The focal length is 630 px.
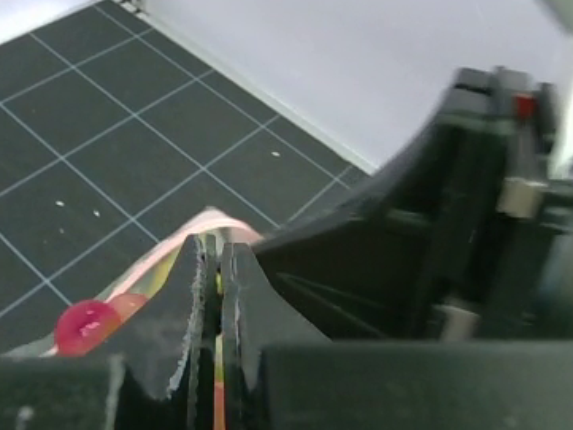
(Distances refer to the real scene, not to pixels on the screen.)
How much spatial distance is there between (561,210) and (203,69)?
26.45 inches

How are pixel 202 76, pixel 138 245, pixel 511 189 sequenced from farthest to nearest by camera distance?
pixel 202 76, pixel 138 245, pixel 511 189

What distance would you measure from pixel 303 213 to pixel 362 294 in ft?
1.53

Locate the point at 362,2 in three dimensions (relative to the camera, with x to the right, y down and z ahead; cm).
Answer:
(8.3, -23.3, 67.8)

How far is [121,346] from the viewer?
8.5cm

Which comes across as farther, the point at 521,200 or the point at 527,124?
the point at 527,124

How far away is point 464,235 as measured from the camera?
0.545ft

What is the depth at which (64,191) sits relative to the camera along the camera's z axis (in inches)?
23.82

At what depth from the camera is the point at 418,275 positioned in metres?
0.18

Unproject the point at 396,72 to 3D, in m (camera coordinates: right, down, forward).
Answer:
(0.121, -0.160, 0.702)

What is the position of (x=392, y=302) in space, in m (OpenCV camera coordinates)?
(0.031, 0.026, 0.191)

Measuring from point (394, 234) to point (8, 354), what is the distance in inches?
16.13

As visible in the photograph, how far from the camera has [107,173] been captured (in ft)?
2.07

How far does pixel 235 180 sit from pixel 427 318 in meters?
0.50

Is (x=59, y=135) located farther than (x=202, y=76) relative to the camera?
No

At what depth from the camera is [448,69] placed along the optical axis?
0.66m

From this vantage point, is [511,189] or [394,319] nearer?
[511,189]

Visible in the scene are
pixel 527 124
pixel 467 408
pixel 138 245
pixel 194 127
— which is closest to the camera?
pixel 467 408

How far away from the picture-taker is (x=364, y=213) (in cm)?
18.1

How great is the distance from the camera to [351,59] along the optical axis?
72.7 cm

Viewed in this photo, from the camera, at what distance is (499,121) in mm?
157

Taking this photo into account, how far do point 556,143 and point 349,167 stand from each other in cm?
56.5
